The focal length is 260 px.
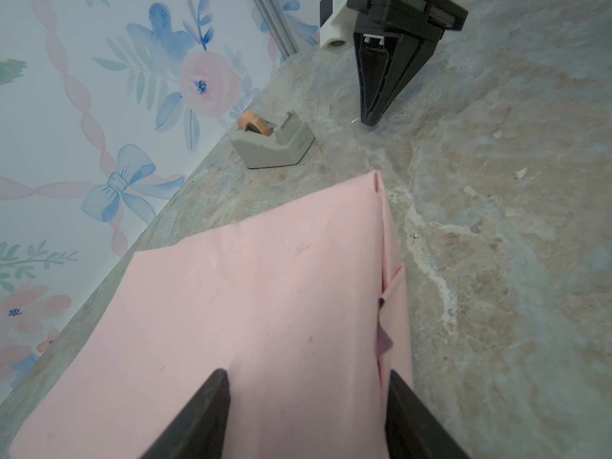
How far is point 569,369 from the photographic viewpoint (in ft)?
0.36

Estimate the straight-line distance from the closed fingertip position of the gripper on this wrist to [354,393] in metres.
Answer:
0.03

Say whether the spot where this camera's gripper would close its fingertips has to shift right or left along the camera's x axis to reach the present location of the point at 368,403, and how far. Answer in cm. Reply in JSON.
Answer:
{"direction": "right", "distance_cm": 1.8}

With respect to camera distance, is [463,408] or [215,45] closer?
[463,408]

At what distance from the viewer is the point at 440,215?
0.18m

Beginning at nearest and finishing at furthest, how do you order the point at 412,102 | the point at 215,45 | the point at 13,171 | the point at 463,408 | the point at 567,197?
1. the point at 463,408
2. the point at 567,197
3. the point at 412,102
4. the point at 13,171
5. the point at 215,45

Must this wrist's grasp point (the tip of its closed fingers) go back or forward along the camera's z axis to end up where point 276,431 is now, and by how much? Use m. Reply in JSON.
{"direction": "back", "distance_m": 0.017}

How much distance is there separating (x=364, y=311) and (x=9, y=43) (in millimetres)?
603

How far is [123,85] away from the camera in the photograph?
1.558 feet

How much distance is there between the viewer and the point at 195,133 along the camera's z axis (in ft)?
1.86

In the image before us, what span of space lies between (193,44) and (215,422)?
660 mm

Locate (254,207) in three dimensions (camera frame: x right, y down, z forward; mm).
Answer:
(-64, -24, 324)

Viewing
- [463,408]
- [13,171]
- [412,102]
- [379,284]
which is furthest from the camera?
[13,171]

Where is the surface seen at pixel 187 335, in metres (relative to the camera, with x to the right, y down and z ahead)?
(-0.059, 0.049, 0.127)

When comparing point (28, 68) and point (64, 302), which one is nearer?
point (28, 68)

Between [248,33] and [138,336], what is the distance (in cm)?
69.1

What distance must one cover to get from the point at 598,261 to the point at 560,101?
126 millimetres

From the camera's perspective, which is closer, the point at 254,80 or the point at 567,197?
the point at 567,197

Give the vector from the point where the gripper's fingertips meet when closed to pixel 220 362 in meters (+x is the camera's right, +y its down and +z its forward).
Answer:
(-0.035, -0.001, 0.013)

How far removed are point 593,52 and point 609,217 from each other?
0.15m

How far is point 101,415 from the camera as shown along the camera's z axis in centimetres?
12.4

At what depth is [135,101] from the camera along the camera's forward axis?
1.604 feet

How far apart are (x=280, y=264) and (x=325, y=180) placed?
17.9cm

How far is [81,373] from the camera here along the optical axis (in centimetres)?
15.3

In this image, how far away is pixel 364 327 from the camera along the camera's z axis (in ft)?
0.26

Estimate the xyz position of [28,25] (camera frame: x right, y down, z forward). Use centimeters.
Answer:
(-41.1, -28.3, 39.1)

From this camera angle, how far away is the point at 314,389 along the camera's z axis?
7.6cm
